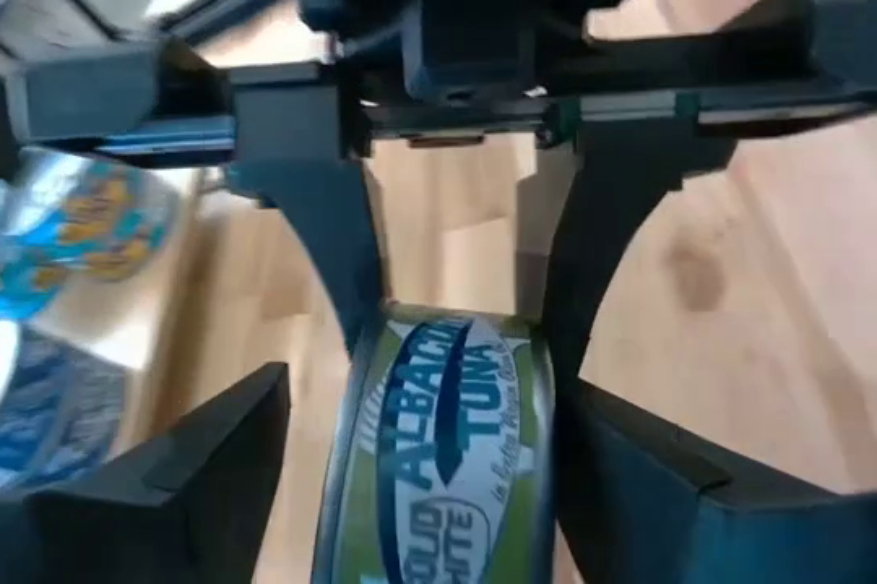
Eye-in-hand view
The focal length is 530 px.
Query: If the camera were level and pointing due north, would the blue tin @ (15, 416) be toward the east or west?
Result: West
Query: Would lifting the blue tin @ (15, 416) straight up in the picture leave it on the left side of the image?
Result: Yes
